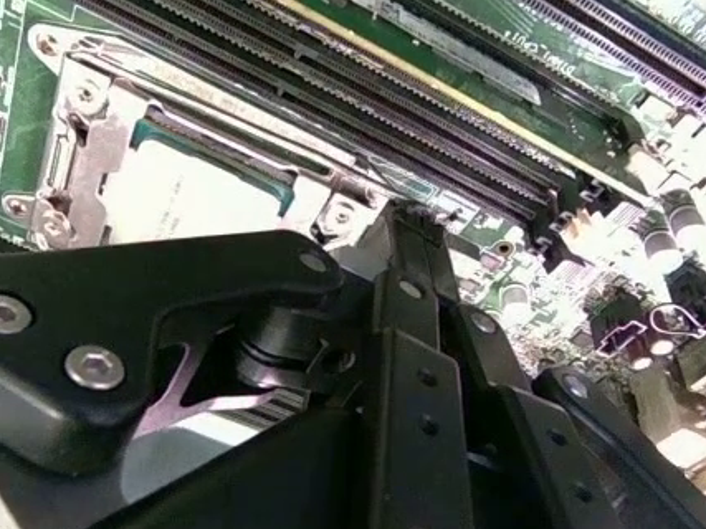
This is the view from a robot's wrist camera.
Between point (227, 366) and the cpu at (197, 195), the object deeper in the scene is the cpu at (197, 195).
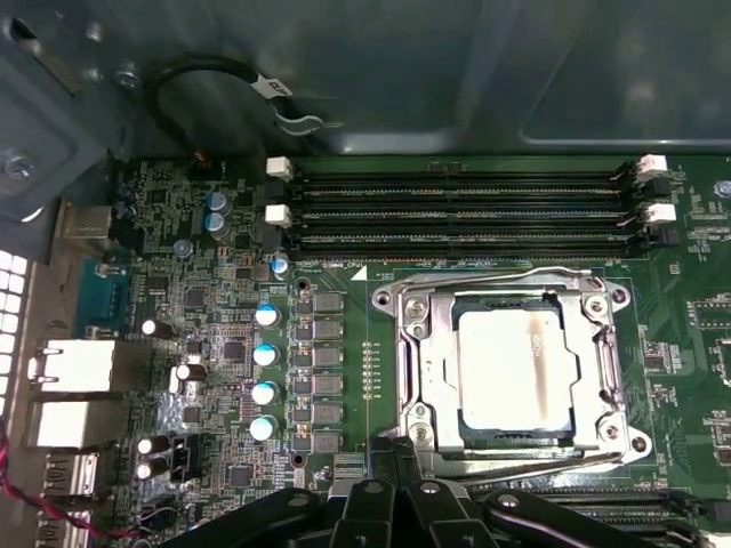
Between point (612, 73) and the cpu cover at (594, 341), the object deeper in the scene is the cpu cover at (594, 341).
